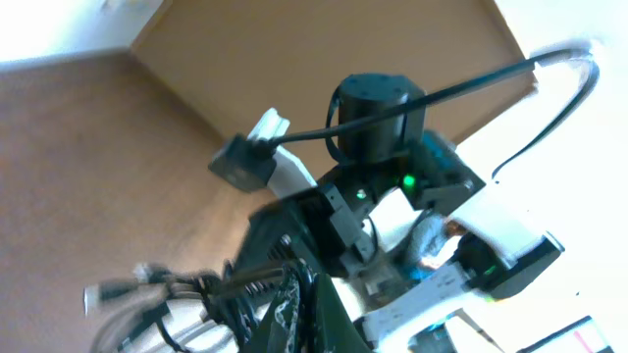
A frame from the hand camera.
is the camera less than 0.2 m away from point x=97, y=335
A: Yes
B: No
B
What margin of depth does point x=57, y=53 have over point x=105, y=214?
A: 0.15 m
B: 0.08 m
A
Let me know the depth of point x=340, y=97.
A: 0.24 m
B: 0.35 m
A
